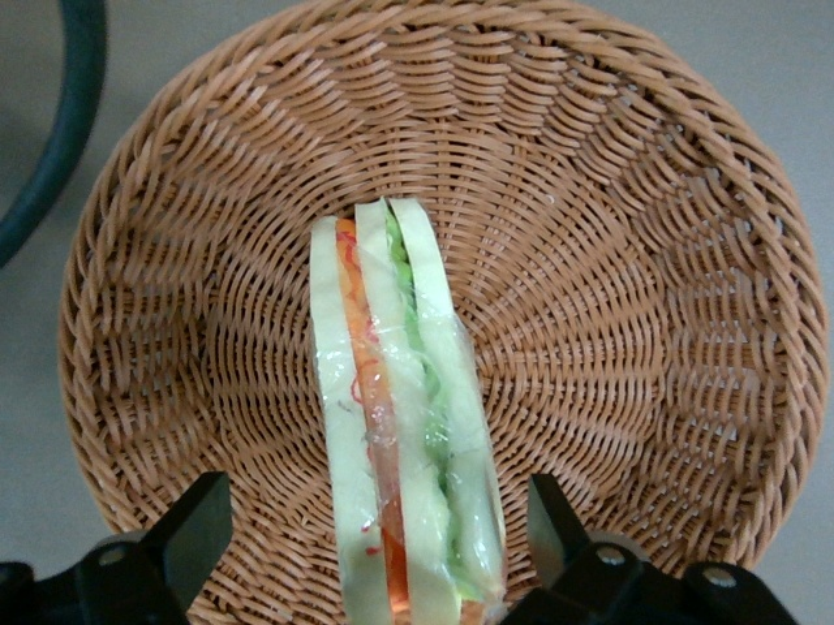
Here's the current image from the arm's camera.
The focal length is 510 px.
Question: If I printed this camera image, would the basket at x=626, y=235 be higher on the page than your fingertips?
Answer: yes

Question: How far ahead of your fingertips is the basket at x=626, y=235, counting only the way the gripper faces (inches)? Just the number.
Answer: 2.7

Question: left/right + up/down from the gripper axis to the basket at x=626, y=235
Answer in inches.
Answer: right 4.0, then up 3.1

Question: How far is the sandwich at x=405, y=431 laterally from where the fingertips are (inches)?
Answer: right 0.3

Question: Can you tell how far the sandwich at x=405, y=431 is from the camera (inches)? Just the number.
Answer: 5.8

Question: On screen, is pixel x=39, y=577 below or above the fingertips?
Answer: below

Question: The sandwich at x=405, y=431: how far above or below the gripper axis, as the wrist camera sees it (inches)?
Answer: up 0.8

